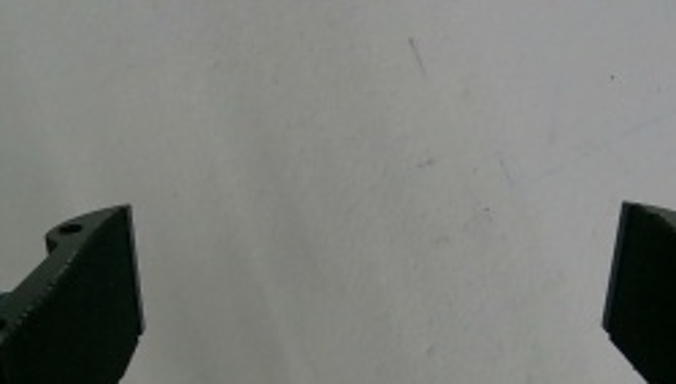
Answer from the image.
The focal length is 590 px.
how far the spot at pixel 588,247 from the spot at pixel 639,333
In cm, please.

13.4

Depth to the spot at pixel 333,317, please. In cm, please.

19.3

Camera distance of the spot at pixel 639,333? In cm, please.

9.6

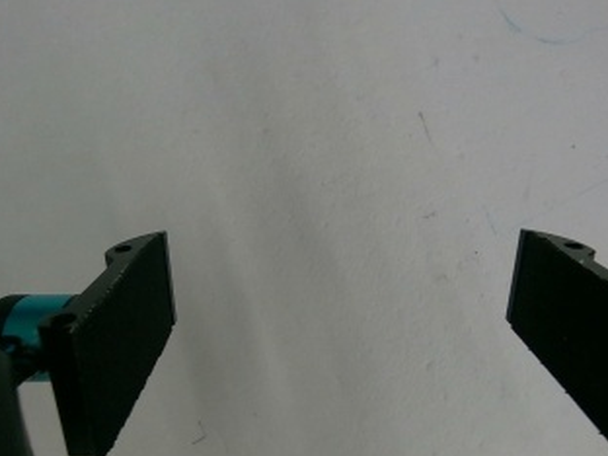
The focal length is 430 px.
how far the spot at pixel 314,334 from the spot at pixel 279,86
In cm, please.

10.2

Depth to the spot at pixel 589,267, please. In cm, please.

7.9

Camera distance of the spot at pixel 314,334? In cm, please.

17.0

